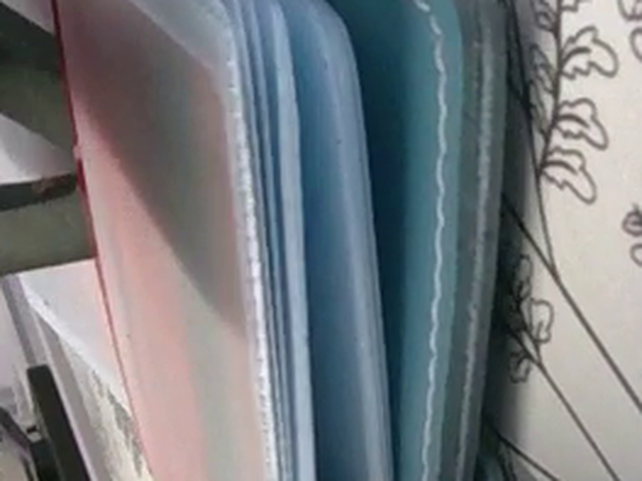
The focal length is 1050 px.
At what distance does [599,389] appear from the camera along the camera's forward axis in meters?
0.072

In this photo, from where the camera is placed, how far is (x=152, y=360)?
0.452 ft

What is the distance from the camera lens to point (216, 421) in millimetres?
112

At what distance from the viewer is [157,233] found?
117mm

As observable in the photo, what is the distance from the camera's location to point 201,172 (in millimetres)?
94

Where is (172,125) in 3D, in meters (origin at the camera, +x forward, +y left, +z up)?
(0.099, 0.014, 0.010)

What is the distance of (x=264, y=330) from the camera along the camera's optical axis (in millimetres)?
88

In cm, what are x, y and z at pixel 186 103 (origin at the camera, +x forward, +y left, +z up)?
(9.3, 1.1, 1.2)

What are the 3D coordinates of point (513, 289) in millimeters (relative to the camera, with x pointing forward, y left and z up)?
(81, -15, -4)

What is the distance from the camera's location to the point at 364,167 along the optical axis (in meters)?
0.080

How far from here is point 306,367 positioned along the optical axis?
0.087 m

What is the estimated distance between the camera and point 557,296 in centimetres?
7.5
